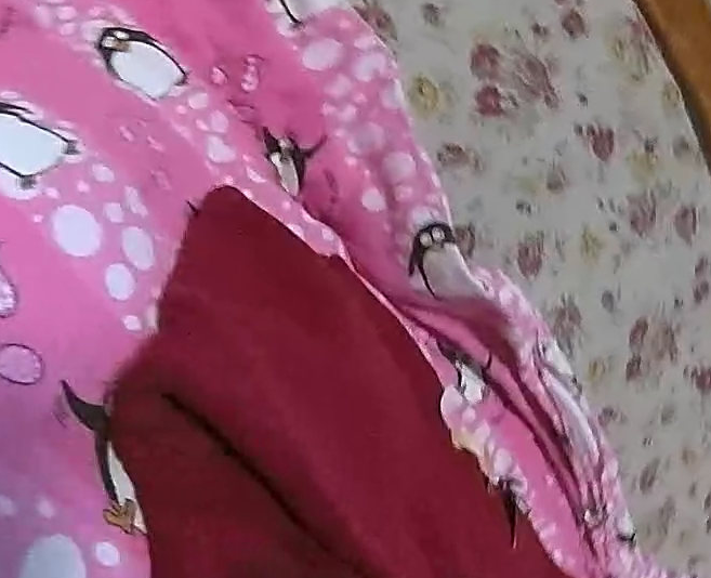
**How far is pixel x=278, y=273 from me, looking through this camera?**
Close to 11 in.

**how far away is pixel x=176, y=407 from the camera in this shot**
Estimated at 7 in.

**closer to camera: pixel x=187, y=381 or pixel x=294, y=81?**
Pixel x=187, y=381, it seems.

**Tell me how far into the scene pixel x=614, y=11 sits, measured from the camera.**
18 in from the camera.

